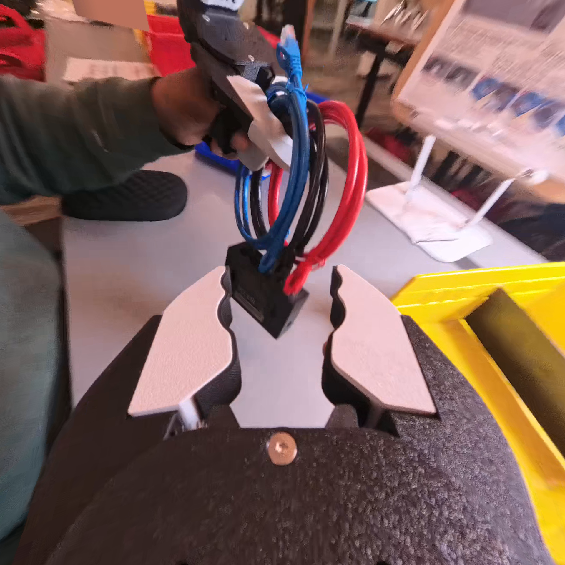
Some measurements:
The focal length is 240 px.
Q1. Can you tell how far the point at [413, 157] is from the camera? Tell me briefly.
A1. The point at [413, 157] sits 2.388 meters from the camera.

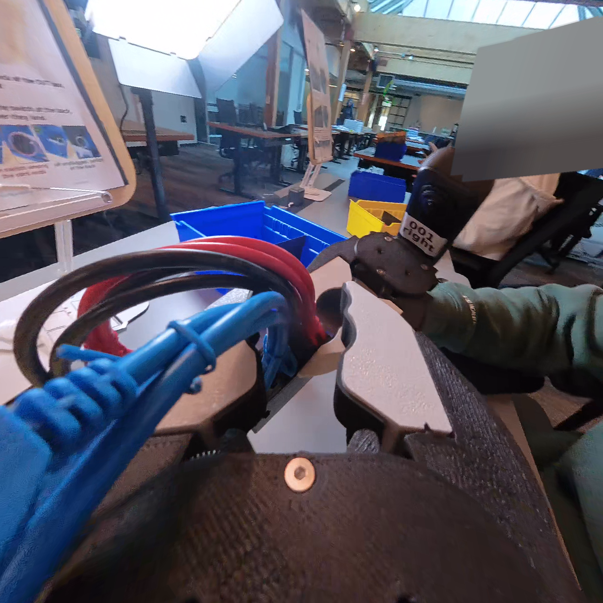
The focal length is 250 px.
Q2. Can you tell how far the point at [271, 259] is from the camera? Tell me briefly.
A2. The point at [271, 259] sits 0.114 meters from the camera.

